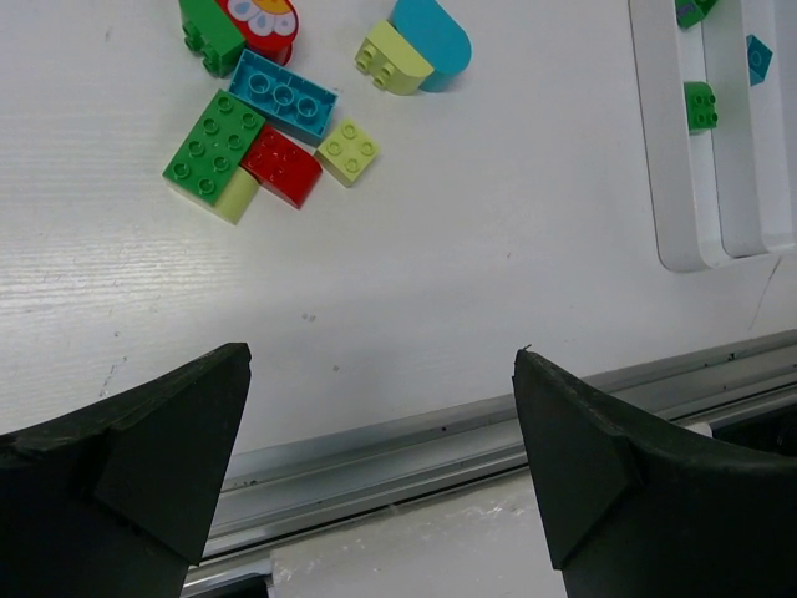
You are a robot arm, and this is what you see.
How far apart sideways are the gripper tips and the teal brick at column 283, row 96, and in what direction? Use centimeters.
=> In the left-right direction, the teal brick at column 283, row 96 is displaced from the claw by 7.1 cm left.
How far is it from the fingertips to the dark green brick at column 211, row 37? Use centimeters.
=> The separation between the fingertips and the dark green brick at column 211, row 37 measures 24.3 cm.
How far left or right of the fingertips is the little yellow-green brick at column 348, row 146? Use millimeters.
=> The arm's lateral step to align the jaws with the little yellow-green brick at column 348, row 146 is 29 mm left.
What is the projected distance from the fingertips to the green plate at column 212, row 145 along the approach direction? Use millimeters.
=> Along the tool axis, the green plate at column 212, row 145 sits beyond the tool tip by 172 mm.
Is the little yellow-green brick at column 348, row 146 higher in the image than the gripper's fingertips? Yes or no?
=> Yes.
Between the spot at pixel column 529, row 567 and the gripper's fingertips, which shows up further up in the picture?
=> The gripper's fingertips are further up in the picture.
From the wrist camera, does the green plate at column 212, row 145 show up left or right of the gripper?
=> To reach the green plate at column 212, row 145, the hand has to go left.
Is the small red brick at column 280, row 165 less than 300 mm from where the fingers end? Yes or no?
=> yes
